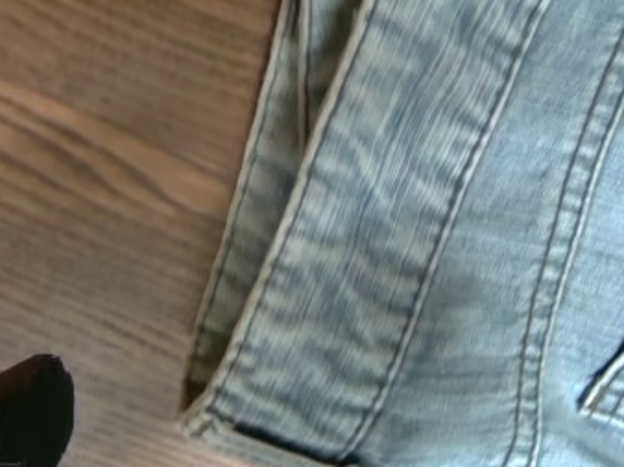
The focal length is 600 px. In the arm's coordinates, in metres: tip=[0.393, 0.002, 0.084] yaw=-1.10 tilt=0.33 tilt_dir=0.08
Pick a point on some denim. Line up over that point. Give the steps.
Denim: at (591, 185)
Where the gripper would land: (319, 244)
Gap right in the picture ≈ 0.086 m
Gap up in the picture ≈ 0.018 m
Picture right, in the arm's axes = (cos(yaw), sin(yaw)) = (cos(-1.10), sin(-1.10)) = (0.454, -0.891)
Picture up, in the arm's axes = (-sin(yaw), cos(yaw)) = (0.891, 0.454)
Move = gap right × picture right + gap up × picture up = 0.086 × (0.454, -0.891) + 0.018 × (0.891, 0.454) = (0.055, -0.068) m
Target = tip + move = (0.393, 0.002) + (0.055, -0.068) = (0.448, -0.066) m
Length of the move = √(0.055² + (-0.068)²) = 0.087 m
Lined up already (within 0.02 m)? 0.087 ≥ 0.02, so no
